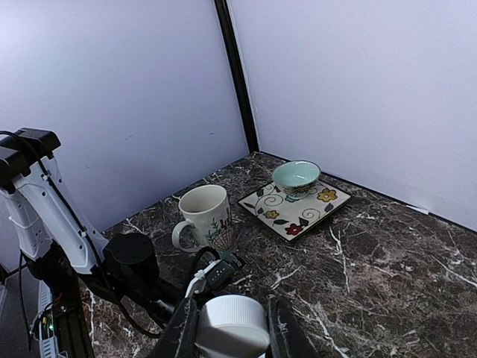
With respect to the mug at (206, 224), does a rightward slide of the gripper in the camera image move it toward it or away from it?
Away from it.
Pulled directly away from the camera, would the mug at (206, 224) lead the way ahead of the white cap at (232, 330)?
Yes.
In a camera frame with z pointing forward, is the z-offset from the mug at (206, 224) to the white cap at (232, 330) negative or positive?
Negative.
